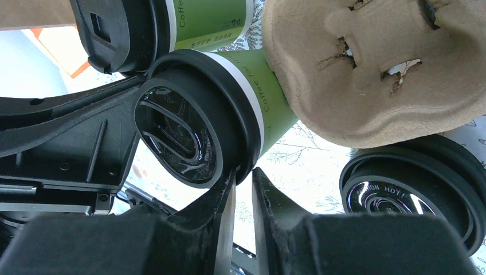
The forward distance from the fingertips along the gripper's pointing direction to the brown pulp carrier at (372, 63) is 5.4 cm.
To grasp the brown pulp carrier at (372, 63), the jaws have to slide right.
